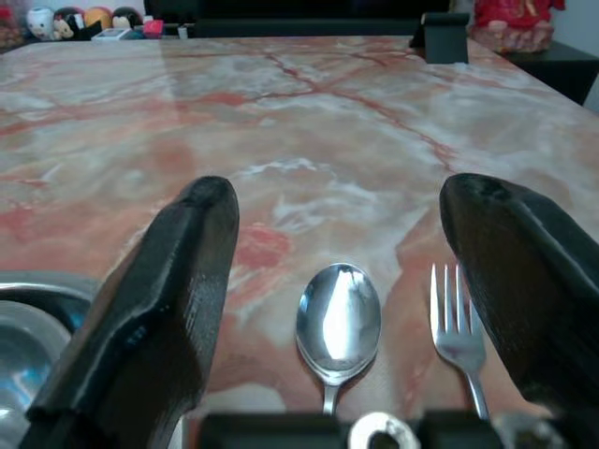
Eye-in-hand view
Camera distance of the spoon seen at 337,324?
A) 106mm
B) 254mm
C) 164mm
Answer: C
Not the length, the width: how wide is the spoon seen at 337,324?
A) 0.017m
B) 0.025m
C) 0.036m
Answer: C
